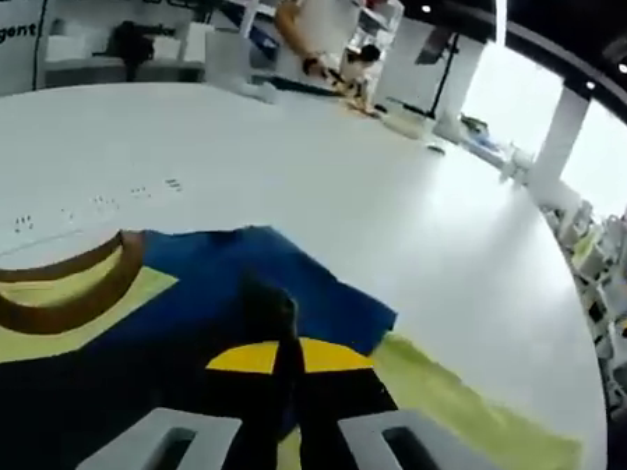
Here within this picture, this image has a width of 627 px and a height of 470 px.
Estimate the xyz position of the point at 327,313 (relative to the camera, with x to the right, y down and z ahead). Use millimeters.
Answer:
(10, 55, 205)

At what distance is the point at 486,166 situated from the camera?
1.318 m

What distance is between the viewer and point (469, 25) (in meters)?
3.905

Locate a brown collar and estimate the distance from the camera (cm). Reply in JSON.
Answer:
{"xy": [63, 294], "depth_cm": 13.4}

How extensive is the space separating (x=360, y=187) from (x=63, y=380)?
434mm

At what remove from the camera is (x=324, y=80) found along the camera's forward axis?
1.179m

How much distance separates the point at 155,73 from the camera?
6.061 feet

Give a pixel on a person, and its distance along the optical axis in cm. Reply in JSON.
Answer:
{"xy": [321, 7], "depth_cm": 105.2}

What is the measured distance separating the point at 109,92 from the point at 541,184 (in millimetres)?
5607

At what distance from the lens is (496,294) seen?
31.3 cm

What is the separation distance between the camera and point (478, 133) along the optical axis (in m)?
3.177

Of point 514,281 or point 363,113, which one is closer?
point 514,281

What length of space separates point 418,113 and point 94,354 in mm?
2056

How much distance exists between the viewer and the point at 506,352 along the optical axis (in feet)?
0.754

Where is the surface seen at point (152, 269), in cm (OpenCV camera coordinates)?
(-11.0, 2.6, 18.3)

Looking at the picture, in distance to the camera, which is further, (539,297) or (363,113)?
(363,113)

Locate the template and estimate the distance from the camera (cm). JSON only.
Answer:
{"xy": [482, 413], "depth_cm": 16.6}

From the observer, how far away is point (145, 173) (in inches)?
11.34

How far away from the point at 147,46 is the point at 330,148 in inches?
65.54

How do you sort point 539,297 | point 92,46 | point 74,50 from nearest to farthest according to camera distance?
point 539,297, point 74,50, point 92,46
